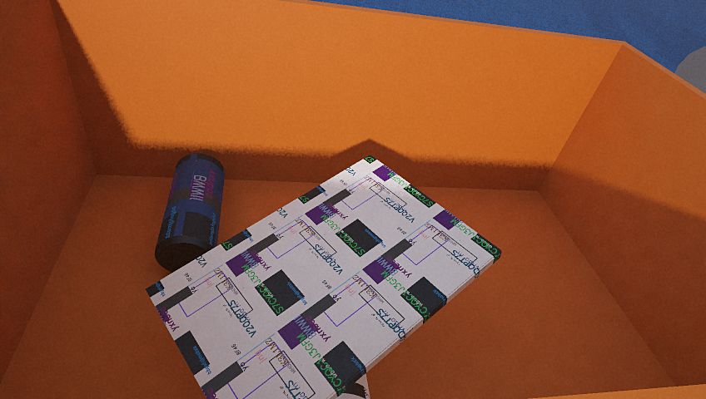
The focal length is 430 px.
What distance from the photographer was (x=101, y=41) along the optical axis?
1.330 feet

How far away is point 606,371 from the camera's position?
0.42 meters

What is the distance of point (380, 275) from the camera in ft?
1.08

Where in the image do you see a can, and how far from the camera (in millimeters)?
(191, 211), 409 millimeters

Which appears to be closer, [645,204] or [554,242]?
[645,204]

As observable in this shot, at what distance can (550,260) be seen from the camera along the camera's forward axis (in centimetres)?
52.0

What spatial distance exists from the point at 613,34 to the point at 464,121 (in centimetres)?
116.5

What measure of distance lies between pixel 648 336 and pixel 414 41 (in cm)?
38.8

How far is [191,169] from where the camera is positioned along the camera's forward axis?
17.92 inches

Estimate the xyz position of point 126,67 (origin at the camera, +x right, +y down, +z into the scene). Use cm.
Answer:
(-22.1, -12.9, 42.5)

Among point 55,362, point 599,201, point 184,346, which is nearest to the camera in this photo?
point 184,346

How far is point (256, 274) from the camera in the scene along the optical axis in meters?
0.34

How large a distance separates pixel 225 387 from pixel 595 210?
457mm

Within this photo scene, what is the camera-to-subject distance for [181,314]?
31.7 cm

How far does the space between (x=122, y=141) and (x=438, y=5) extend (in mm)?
1080

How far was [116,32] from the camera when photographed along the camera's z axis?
402mm

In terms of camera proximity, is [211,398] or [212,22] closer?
[211,398]

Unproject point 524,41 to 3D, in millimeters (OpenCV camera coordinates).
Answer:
(185, -170, 469)
